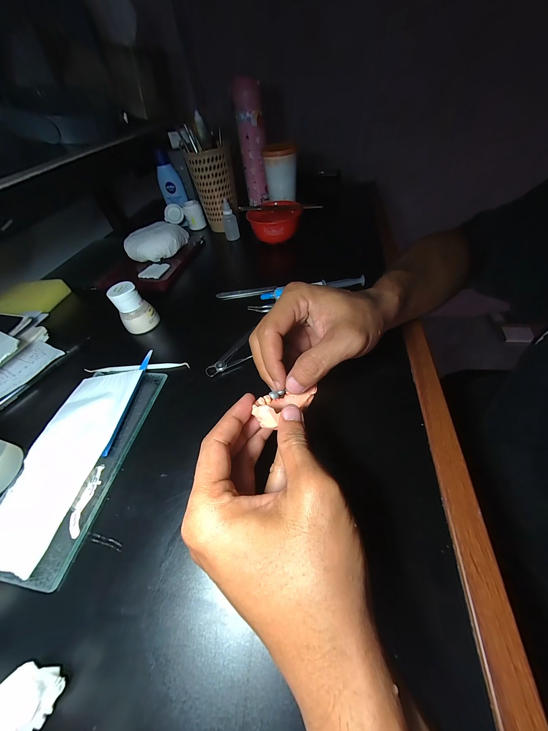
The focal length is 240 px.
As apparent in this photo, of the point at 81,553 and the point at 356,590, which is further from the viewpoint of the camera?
the point at 81,553

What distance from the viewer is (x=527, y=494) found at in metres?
0.290

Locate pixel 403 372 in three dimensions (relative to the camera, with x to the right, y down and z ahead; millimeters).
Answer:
(147, 8, 267)

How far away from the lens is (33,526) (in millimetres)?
198

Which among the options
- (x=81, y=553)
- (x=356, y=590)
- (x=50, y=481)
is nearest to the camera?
(x=356, y=590)

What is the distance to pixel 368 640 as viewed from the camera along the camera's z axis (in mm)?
92

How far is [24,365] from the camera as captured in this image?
12.39 inches

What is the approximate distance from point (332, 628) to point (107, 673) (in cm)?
17.0

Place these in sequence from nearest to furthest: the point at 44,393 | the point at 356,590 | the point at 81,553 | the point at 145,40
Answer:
1. the point at 356,590
2. the point at 81,553
3. the point at 44,393
4. the point at 145,40

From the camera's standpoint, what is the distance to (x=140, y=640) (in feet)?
0.514

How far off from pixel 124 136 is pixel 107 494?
611 mm

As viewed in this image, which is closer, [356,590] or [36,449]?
[356,590]

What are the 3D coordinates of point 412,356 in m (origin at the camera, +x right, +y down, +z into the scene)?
(0.159, -0.010, 0.270)

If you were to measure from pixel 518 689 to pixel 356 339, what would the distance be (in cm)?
21.0

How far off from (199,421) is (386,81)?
32.10 inches

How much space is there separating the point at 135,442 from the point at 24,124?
1.672 feet

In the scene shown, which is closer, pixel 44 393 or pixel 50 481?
pixel 50 481

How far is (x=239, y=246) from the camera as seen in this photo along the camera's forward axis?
53.2cm

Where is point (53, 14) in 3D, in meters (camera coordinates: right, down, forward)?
(-0.365, -0.581, 0.390)

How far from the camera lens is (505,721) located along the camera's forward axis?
0.401 ft

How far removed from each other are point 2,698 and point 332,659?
0.193 meters

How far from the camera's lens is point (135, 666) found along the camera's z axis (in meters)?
0.150

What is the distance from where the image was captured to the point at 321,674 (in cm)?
8.6
